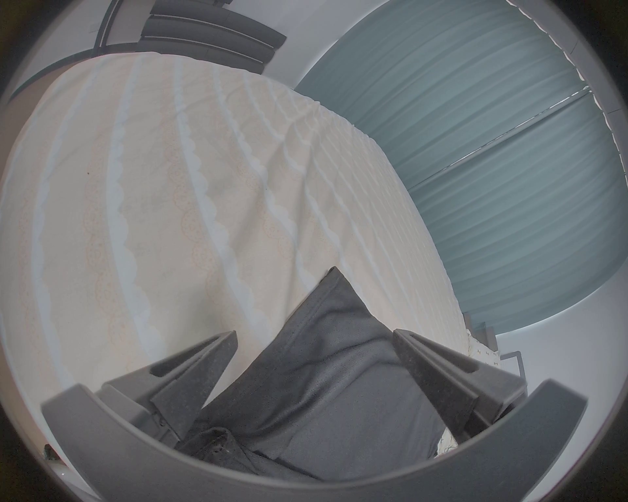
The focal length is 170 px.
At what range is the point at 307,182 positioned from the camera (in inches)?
10.05

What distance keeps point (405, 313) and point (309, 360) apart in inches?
10.80

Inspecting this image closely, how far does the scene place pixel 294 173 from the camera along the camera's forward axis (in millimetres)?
234

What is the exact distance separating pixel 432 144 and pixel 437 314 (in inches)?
53.43

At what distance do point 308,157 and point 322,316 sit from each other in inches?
10.05

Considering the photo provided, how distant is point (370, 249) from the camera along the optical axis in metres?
0.31

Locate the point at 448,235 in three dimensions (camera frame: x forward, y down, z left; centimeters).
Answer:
(121.1, -13.1, -114.6)

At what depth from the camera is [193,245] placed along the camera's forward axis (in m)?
0.12

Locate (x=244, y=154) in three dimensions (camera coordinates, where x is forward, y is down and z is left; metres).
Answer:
(0.191, -0.124, 0.089)

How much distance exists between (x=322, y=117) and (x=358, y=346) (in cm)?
61.8

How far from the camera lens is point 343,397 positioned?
5.81 inches

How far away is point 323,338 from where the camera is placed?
162 millimetres

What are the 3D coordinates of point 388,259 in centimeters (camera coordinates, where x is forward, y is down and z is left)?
(35.5, 1.7, -16.4)

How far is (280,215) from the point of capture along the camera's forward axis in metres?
0.19

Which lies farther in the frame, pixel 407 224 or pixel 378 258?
pixel 407 224

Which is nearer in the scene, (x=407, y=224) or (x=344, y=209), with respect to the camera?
(x=344, y=209)

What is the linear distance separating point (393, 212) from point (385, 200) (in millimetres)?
50

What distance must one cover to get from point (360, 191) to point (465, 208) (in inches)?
51.73

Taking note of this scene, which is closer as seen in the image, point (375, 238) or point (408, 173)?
point (375, 238)

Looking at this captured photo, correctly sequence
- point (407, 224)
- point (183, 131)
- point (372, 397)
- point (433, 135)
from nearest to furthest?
point (183, 131) < point (372, 397) < point (407, 224) < point (433, 135)

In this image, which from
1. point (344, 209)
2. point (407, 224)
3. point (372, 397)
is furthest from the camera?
point (407, 224)

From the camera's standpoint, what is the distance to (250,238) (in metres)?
0.16

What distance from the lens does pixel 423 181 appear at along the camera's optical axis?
1217 millimetres
